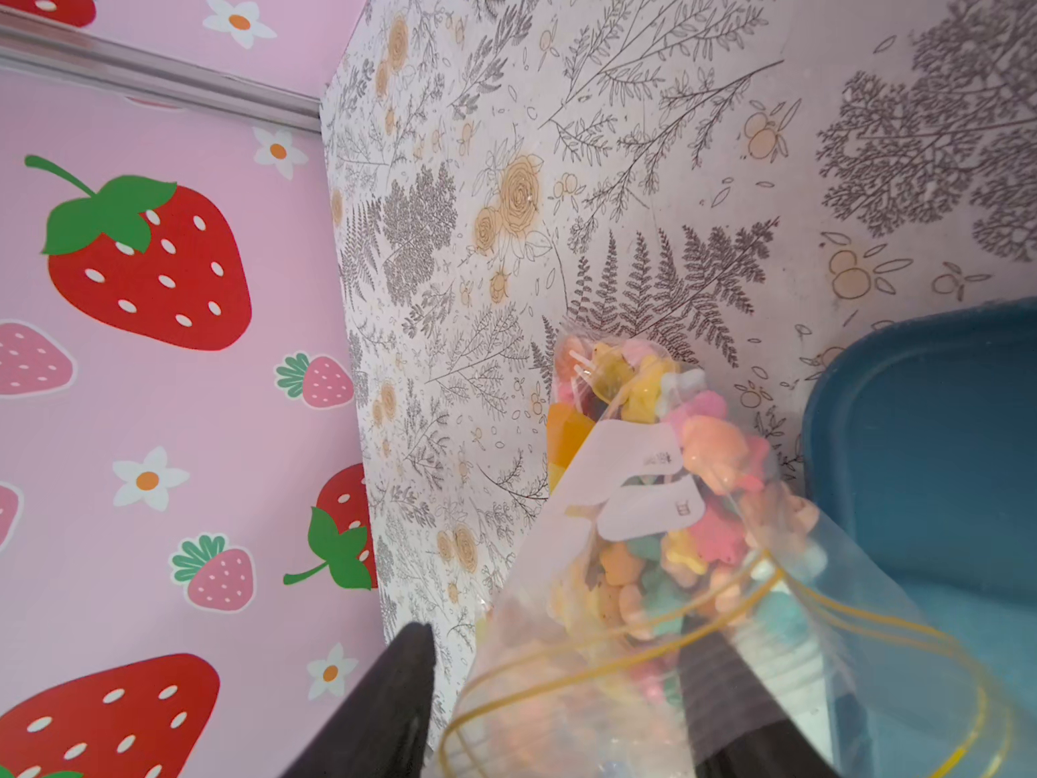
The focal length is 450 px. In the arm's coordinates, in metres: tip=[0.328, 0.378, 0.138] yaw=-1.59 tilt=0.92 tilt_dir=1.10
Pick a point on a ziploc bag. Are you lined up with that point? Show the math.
Ziploc bag: at (591, 744)
Spot straight below the gripper: (802, 512)
Offset right in the picture ≈ 0.024 m (measured parallel to the ground, though from here the point appears left of the landing spot)
Offset up in the picture ≈ 0.003 m
Picture right, in the arm's axes = (cos(yaw), sin(yaw)) = (cos(-1.59), sin(-1.59)) = (-0.019, -1.000)
Picture up, in the arm's axes = (-sin(yaw), cos(yaw)) = (1.000, -0.019)
Move = offset right × picture right + offset up × picture up = 0.024 × (-0.019, -1.000) + 0.003 × (1.000, -0.019) = (0.003, -0.024) m
Goal = tip + move = (0.328, 0.378) + (0.003, -0.024) = (0.331, 0.354) m
Length of the move = √(0.003² + (-0.024)²) = 0.024 m
Lined up (within 0.02 m)? 0.024 ≥ 0.02, so no
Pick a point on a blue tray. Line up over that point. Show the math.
Blue tray: at (1007, 428)
Spot straight below the gripper: (802, 512)
Offset right in the picture ≈ 0.054 m
Offset up in the picture ≈ 0.039 m
Picture right, in the arm's axes = (cos(yaw), sin(yaw)) = (cos(-1.59), sin(-1.59)) = (-0.019, -1.000)
Picture up, in the arm's axes = (-sin(yaw), cos(yaw)) = (1.000, -0.019)
Move = offset right × picture right + offset up × picture up = 0.054 × (-0.019, -1.000) + 0.039 × (1.000, -0.019) = (0.038, -0.055) m
Goal = tip + move = (0.328, 0.378) + (0.038, -0.055) = (0.366, 0.323) m
Length of the move = √(0.038² + (-0.055)²) = 0.067 m
Lined up to begin with (within 0.02 m)? 0.067 ≥ 0.02, so no
